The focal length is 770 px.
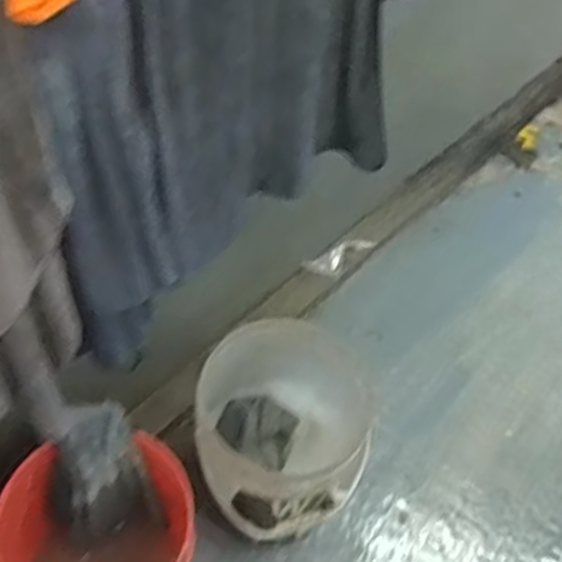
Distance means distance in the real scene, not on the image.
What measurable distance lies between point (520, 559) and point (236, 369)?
736mm

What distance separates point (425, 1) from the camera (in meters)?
1.690

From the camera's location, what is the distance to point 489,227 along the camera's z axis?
238.0cm

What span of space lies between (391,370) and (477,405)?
22.1 centimetres

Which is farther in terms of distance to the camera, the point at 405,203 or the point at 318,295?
the point at 405,203

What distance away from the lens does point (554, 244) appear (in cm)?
237.2

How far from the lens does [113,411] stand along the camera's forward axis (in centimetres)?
132.5

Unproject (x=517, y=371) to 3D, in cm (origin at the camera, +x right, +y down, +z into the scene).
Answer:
(60.2, 22.8, 202.7)

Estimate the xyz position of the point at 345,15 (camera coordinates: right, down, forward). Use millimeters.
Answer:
(84, -346, 982)

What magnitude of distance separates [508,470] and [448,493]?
0.161 metres

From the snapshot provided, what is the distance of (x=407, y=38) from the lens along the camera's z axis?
173.1cm

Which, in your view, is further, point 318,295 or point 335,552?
point 318,295

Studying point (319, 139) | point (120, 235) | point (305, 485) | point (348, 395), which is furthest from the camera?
point (348, 395)

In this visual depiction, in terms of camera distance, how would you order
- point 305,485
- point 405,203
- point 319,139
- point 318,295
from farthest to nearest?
point 405,203 > point 318,295 > point 305,485 > point 319,139

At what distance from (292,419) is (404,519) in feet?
1.177

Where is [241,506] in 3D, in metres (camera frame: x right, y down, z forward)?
(-0.073, 0.404, 1.432)

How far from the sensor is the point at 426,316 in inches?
83.31

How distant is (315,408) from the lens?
1.670 m

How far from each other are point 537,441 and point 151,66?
59.24 inches

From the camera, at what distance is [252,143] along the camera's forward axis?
0.999 m

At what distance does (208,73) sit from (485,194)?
72.45 inches

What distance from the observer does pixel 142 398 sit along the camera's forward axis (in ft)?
5.725
